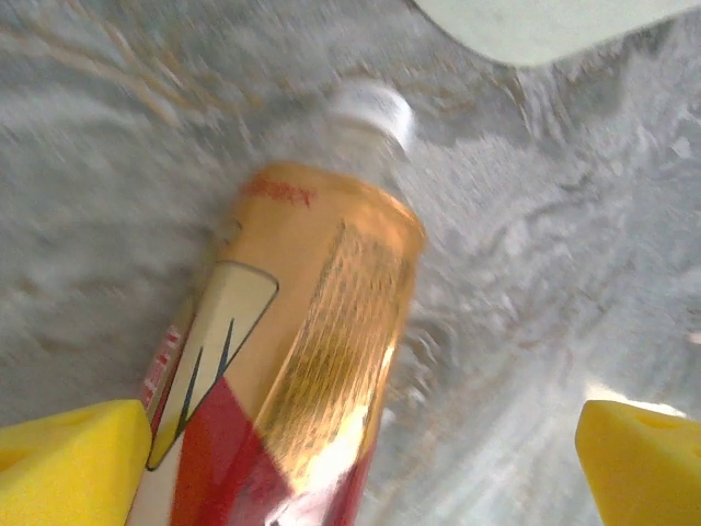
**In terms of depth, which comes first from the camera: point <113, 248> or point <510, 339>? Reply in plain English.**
point <113, 248>

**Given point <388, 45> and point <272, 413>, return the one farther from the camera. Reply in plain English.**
Point <388, 45>, it's more distant.

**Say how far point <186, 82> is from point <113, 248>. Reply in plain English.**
It comes to 6.4 cm.

